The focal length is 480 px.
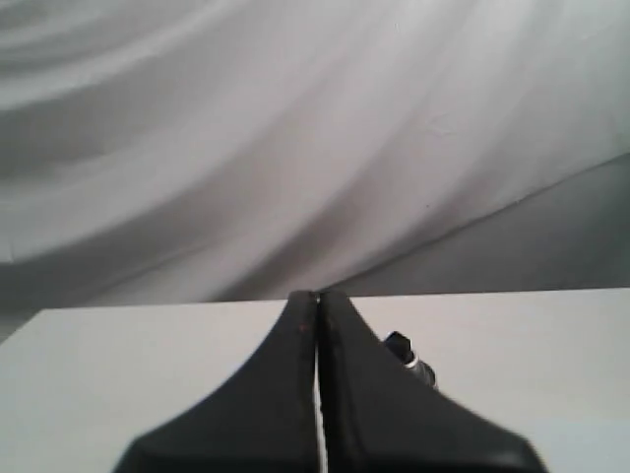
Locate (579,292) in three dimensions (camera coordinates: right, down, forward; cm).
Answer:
(39.6, 11.5, 72.9)

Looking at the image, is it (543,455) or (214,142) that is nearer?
(543,455)

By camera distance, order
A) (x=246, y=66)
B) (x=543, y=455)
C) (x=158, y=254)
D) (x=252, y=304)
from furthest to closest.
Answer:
(x=158, y=254) → (x=246, y=66) → (x=252, y=304) → (x=543, y=455)

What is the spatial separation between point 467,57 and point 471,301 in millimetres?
441

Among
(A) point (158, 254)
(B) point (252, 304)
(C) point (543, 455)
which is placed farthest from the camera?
(A) point (158, 254)

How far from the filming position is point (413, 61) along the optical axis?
2.883 ft

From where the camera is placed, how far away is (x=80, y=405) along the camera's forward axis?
1.825 feet

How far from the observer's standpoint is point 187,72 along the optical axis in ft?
2.912

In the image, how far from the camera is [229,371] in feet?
1.954

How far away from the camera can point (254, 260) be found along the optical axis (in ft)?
3.283

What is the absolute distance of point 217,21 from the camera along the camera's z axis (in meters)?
0.861

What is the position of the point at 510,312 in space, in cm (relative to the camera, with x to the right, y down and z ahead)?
(27.7, 13.8, 68.5)

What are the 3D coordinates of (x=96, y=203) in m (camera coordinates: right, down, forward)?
(-0.430, -0.022, 0.970)

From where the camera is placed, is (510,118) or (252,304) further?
(510,118)

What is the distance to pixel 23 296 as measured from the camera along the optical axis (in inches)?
40.25

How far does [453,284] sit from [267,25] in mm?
638

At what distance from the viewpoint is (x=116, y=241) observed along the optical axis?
992 mm

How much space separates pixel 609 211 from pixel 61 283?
3.705 ft

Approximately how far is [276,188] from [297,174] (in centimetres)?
5.2

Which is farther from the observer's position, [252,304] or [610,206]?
[610,206]

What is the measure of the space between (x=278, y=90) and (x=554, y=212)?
23.61 inches

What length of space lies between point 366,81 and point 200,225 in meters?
0.432

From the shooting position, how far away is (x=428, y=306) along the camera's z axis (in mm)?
719
